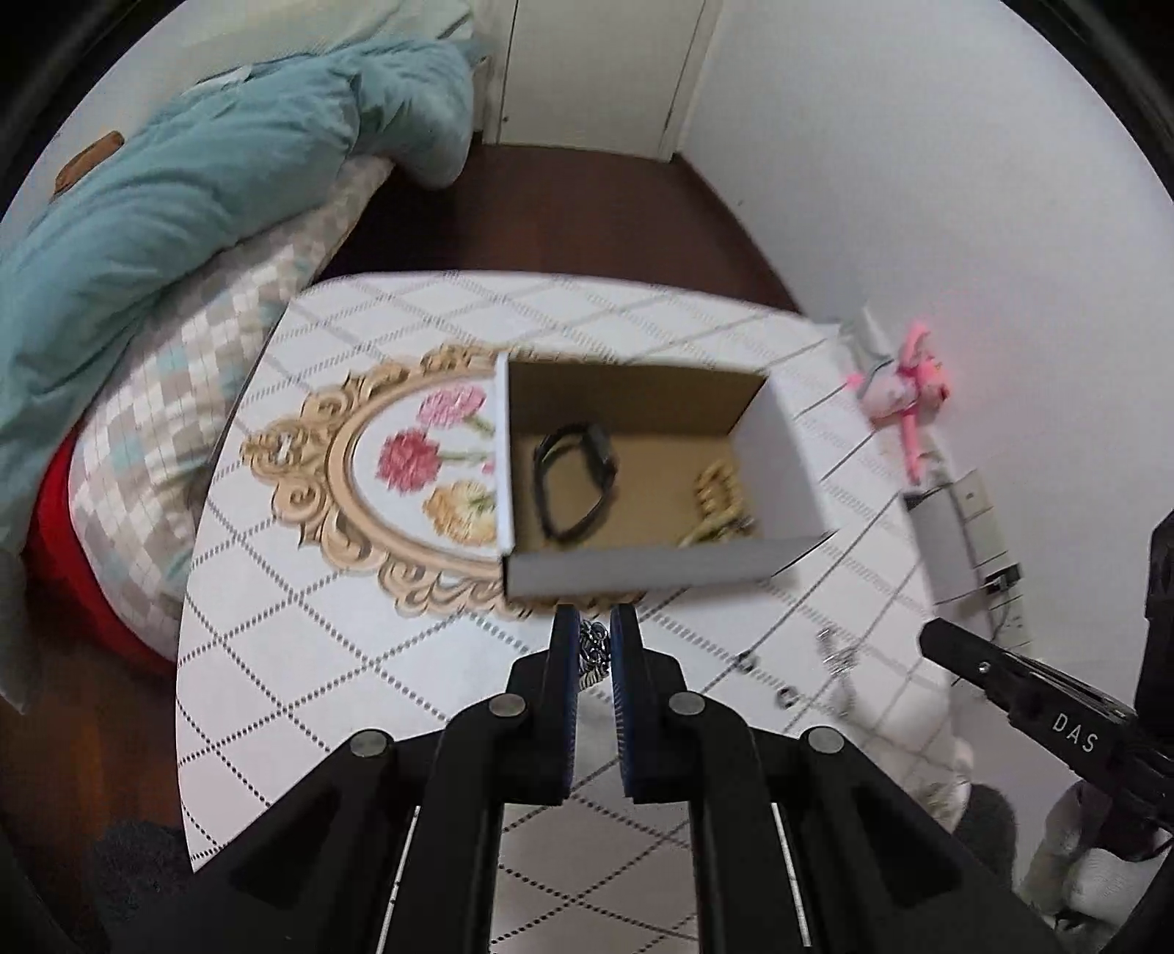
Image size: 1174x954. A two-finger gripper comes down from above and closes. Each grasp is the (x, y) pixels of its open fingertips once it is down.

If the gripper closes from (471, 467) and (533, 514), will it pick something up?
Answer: No

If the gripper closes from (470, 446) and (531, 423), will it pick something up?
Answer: No

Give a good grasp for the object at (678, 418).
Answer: [[635, 533], [649, 608]]

